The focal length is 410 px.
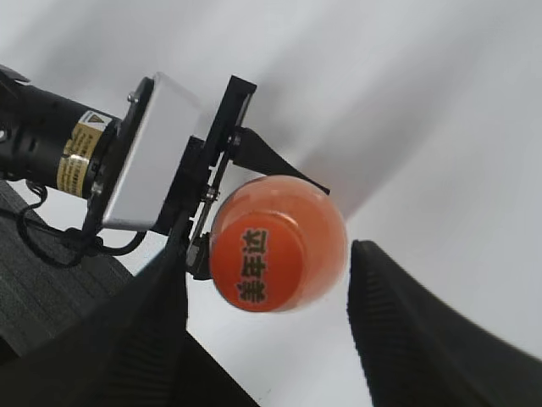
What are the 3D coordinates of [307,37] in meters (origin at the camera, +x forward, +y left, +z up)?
(0.365, -0.030, 0.131)

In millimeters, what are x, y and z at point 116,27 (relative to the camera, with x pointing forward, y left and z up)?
(399, 149, 152)

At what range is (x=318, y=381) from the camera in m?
0.35

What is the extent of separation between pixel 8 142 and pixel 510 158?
34.7 cm

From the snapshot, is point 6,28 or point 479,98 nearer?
point 479,98

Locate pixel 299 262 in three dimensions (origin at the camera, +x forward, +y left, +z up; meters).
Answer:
(0.123, -0.008, -0.022)

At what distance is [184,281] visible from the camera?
115 mm

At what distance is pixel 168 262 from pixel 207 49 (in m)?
0.32

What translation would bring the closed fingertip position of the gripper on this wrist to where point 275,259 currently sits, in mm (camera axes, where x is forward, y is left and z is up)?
(1, -2, 5)

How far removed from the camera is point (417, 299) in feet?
0.28

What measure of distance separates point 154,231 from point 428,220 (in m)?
0.22

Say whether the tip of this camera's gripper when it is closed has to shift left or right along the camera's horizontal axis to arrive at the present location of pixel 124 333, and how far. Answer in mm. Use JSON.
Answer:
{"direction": "left", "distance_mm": 26}

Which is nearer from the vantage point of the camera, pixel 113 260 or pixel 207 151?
pixel 207 151

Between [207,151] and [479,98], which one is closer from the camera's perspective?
[207,151]

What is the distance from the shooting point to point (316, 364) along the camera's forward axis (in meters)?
0.35

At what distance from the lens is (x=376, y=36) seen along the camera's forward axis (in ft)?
1.16

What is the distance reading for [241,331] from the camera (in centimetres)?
36.5

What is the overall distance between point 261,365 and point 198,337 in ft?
0.20

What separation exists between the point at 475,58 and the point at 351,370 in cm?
27.4

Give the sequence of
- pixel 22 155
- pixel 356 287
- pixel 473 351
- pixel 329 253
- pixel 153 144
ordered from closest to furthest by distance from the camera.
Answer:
1. pixel 473 351
2. pixel 356 287
3. pixel 329 253
4. pixel 153 144
5. pixel 22 155

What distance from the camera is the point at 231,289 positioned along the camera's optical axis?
123 mm

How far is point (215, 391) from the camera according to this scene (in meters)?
0.38

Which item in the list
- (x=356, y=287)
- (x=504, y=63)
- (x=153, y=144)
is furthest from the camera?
(x=504, y=63)

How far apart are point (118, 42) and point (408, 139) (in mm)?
282

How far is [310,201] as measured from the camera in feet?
0.55

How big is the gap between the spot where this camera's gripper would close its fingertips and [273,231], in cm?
1.3

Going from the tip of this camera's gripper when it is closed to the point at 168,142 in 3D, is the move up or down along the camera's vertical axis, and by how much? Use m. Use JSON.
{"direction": "up", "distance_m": 0.046}
